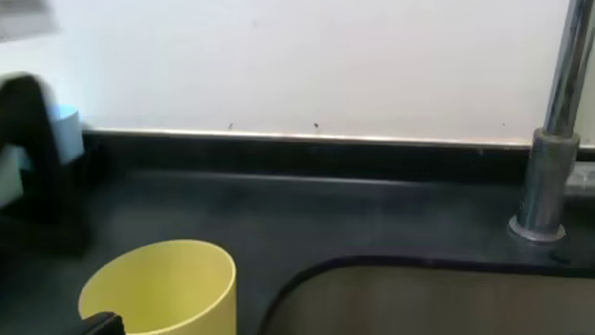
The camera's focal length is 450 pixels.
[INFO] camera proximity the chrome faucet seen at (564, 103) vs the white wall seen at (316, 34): the chrome faucet
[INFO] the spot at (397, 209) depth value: 440 mm
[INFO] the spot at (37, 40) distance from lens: 531 mm
